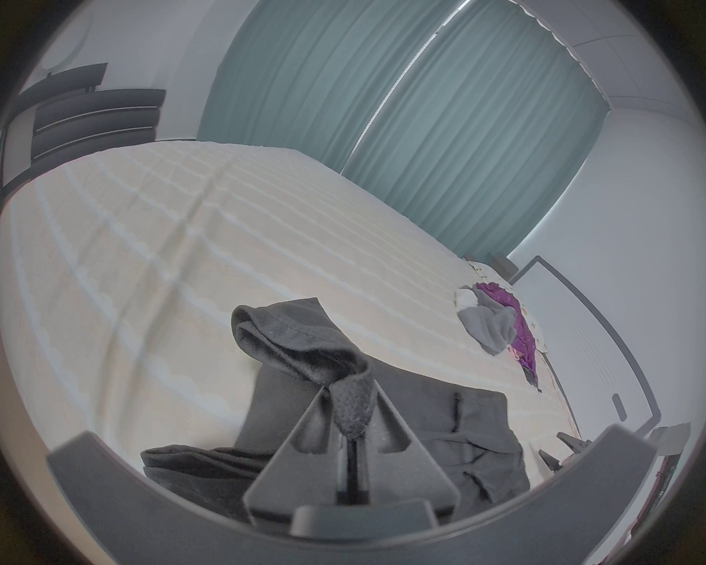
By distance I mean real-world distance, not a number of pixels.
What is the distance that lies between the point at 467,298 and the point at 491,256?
4.830ft

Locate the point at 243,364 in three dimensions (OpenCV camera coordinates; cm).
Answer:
(-9.8, 7.4, 15.0)

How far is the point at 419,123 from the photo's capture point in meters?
1.102

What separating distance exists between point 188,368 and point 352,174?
1593 millimetres

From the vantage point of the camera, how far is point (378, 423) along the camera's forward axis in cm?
6.2

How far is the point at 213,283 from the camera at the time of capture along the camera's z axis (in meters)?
0.187

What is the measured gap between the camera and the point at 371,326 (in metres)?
0.278

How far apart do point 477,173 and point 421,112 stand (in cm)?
63.1

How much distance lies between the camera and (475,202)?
1.344 meters

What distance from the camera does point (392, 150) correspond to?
125.2 centimetres

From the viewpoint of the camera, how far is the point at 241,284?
0.209 m

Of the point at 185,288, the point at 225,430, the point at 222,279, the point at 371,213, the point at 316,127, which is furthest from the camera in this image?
the point at 316,127

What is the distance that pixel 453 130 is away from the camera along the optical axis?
1078mm

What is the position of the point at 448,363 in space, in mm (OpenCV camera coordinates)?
(177, 148, 311)

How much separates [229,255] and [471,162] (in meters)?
1.705

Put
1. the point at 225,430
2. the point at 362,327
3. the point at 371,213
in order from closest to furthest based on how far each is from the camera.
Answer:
the point at 225,430
the point at 362,327
the point at 371,213

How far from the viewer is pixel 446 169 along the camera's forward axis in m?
1.253

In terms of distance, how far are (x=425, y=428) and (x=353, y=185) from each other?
4.023 ft

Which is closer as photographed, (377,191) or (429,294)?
(429,294)

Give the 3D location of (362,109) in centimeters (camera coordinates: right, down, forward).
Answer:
(7.5, -129.0, 110.8)

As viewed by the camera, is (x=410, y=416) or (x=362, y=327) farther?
(x=362, y=327)

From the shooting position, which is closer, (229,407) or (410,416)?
(229,407)

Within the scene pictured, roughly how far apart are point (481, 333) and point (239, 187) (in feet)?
2.272
